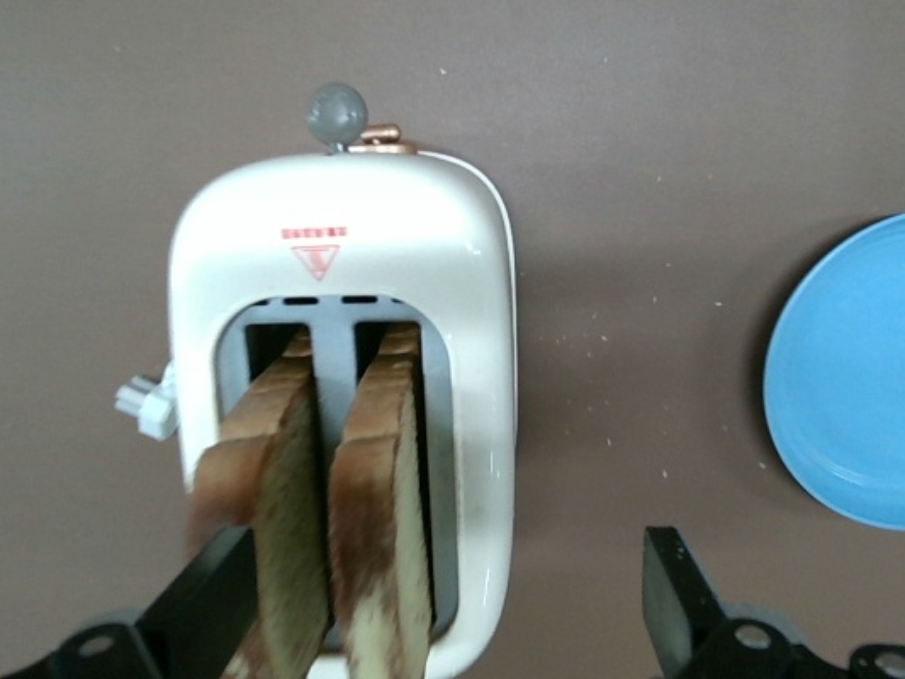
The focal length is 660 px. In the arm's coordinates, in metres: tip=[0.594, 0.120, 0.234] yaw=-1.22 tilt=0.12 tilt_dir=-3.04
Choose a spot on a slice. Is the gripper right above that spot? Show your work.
Slice: at (376, 510)
Where the gripper would land: (472, 410)
Gap right in the picture ≈ -0.024 m
Gap up in the picture ≈ -0.005 m
Picture right, in the arm's axes = (cos(yaw), sin(yaw)) = (cos(-1.22), sin(-1.22)) = (0.344, -0.939)
Picture up, in the arm's axes = (-sin(yaw), cos(yaw)) = (0.939, 0.344)
Move = gap right * picture right + gap up * picture up = -0.024 * (0.344, -0.939) + (-0.005) * (0.939, 0.344) = (-0.013, 0.021) m
Goal = tip + move = (0.594, 0.120) + (-0.013, 0.021) = (0.581, 0.141) m
Length of the move = sqrt((-0.013)^2 + 0.021^2) = 0.025 m
Lined up (within 0.02 m)? 0.025 >= 0.02, so no
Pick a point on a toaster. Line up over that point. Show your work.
Toaster: at (372, 233)
Where the gripper would land: (472, 410)
Gap right in the picture ≈ -0.034 m
Gap up in the picture ≈ 0.068 m
Picture right, in the arm's axes = (cos(yaw), sin(yaw)) = (cos(-1.22), sin(-1.22)) = (0.344, -0.939)
Picture up, in the arm's axes = (-sin(yaw), cos(yaw)) = (0.939, 0.344)
Move = gap right * picture right + gap up * picture up = -0.034 * (0.344, -0.939) + 0.068 * (0.939, 0.344) = (0.052, 0.055) m
Goal = tip + move = (0.594, 0.120) + (0.052, 0.055) = (0.646, 0.175) m
Length of the move = sqrt(0.052^2 + 0.055^2) = 0.076 m
Lined up before the move (within 0.02 m)? 0.076 >= 0.02, so no
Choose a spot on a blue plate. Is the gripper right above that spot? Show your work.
Blue plate: at (897, 379)
Where the gripper would land: (472, 410)
Gap right in the picture ≈ 0.250 m
Gap up in the picture ≈ -0.046 m (as if seen from straight overhead; perspective puts the point's pixel above the landing spot)
Picture right, in the arm's axes = (cos(yaw), sin(yaw)) = (cos(-1.22), sin(-1.22)) = (0.344, -0.939)
Picture up, in the arm's axes = (-sin(yaw), cos(yaw)) = (0.939, 0.344)
Move = gap right * picture right + gap up * picture up = 0.250 * (0.344, -0.939) + (-0.046) * (0.939, 0.344) = (0.043, -0.251) m
Goal = tip + move = (0.594, 0.120) + (0.043, -0.251) = (0.637, -0.131) m
Length of the move = sqrt(0.043^2 + (-0.251)^2) = 0.255 m
Lined up (within 0.02 m)? 0.255 >= 0.02, so no
